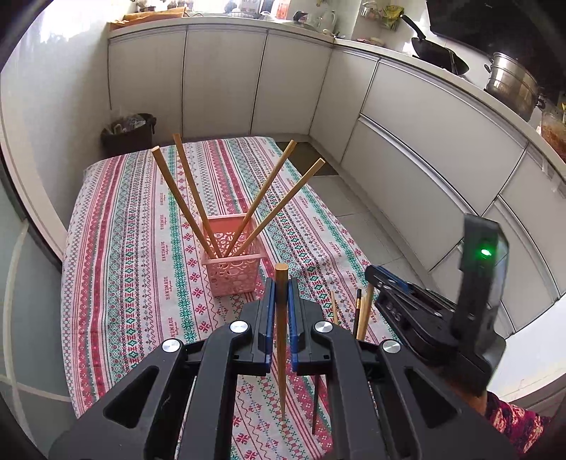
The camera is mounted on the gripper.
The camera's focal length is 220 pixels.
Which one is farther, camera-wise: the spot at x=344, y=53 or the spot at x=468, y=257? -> spot at x=344, y=53
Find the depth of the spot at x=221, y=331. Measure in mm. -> 76
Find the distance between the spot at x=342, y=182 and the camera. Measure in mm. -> 1199
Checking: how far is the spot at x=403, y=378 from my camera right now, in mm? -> 49
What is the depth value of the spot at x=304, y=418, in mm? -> 209
